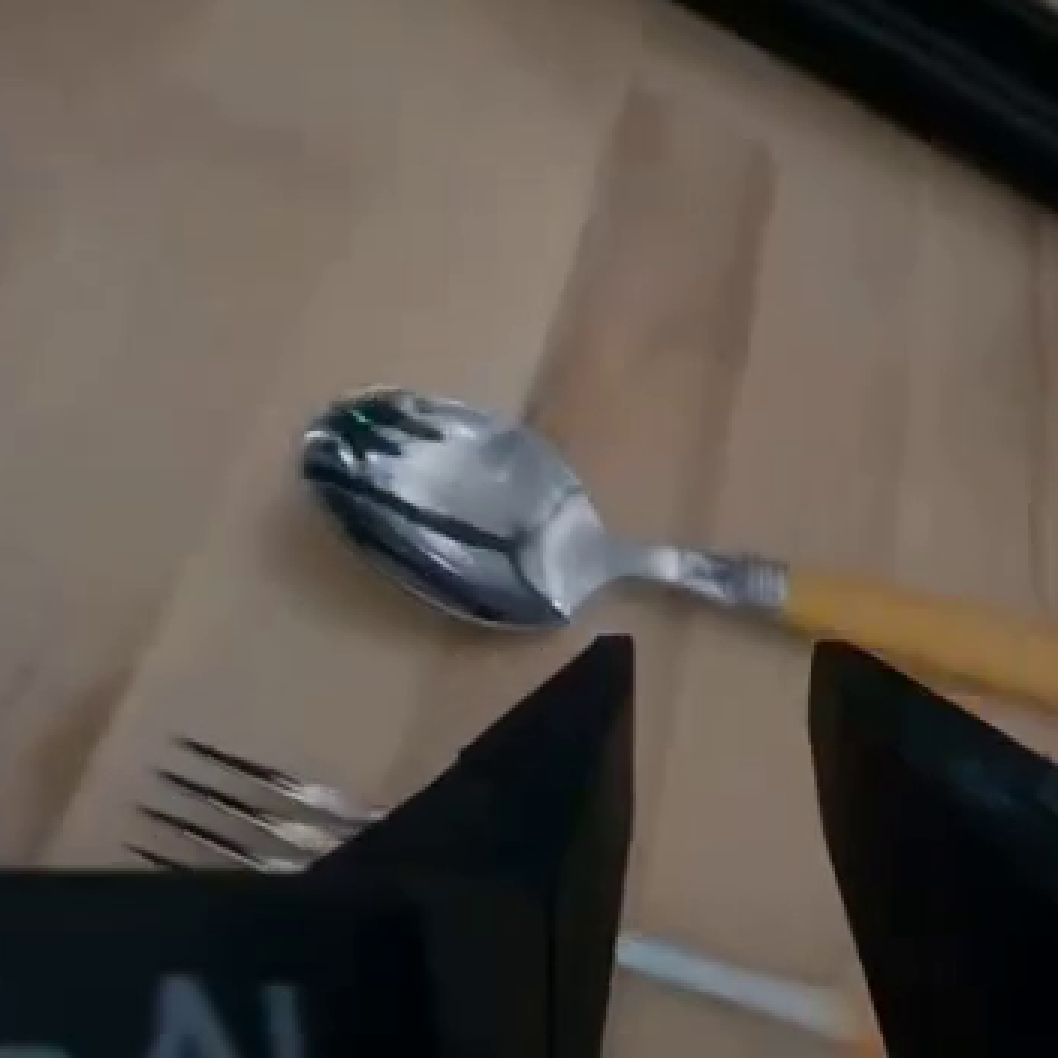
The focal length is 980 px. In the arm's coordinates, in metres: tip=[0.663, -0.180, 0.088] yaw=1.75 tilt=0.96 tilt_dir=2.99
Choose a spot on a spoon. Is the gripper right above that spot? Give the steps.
Spoon: at (492, 532)
Spot straight below the gripper: (520, 844)
Offset right in the picture ≈ -0.017 m
Offset up in the picture ≈ 0.046 m
Picture right, in the arm's axes = (cos(yaw), sin(yaw)) = (cos(1.75), sin(1.75)) = (-0.178, 0.984)
Picture up, in the arm's axes = (-sin(yaw), cos(yaw)) = (-0.984, -0.178)
Move = offset right × picture right + offset up × picture up = -0.017 × (-0.178, 0.984) + 0.046 × (-0.984, -0.178) = (-0.042, -0.025) m
Goal = tip + move = (0.663, -0.180) + (-0.042, -0.025) = (0.621, -0.205) m
Distance to move = √((-0.042)² + (-0.025)²) = 0.049 m
Lined up (within 0.02 m)? 0.049 ≥ 0.02, so no
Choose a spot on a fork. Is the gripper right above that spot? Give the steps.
Fork: at (236, 803)
Spot straight below the gripper: (520, 844)
Offset right in the picture ≈ -0.047 m
Offset up in the picture ≈ 0.001 m
Picture right, in the arm's axes = (cos(yaw), sin(yaw)) = (cos(1.75), sin(1.75)) = (-0.178, 0.984)
Picture up, in the arm's axes = (-sin(yaw), cos(yaw)) = (-0.984, -0.178)
Move = offset right × picture right + offset up × picture up = -0.047 × (-0.178, 0.984) + 0.001 × (-0.984, -0.178) = (0.007, -0.046) m
Goal = tip + move = (0.663, -0.180) + (0.007, -0.046) = (0.670, -0.226) m
Distance to move = √(0.007² + (-0.046)²) = 0.047 m
Lined up (within 0.02 m)? 0.047 ≥ 0.02, so no
